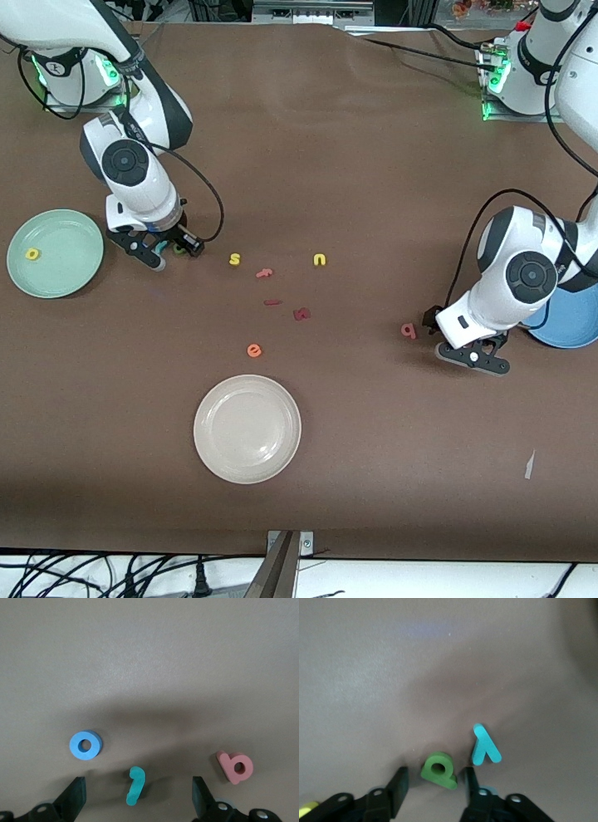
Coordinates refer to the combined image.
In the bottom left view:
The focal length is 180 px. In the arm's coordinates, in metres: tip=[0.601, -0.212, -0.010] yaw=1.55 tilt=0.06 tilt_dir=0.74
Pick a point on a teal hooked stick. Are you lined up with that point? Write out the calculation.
Teal hooked stick: pixel (135, 785)
Going straight down, the gripper lands at: (139, 780)
Gap right in the image ≈ -0.004 m
Gap up in the image ≈ -0.001 m
Image right, in the arm's axes = (cos(yaw), sin(yaw)) = (cos(1.55), sin(1.55)) = (0.021, 1.000)
Image up, in the arm's axes = (-sin(yaw), cos(yaw)) = (-1.000, 0.021)
Move = gap right · image right + gap up · image up = -0.004 · (0.021, 1.000) + (-0.001) · (-1.000, 0.021) = (0.001, -0.004) m
New position = tip + move = (0.601, -0.212) + (0.001, -0.004) = (0.602, -0.216) m
Length of the move = √(0.001² + (-0.004)²) = 0.004 m
Lined up (within 0.02 m)? 0.004 < 0.02, so yes
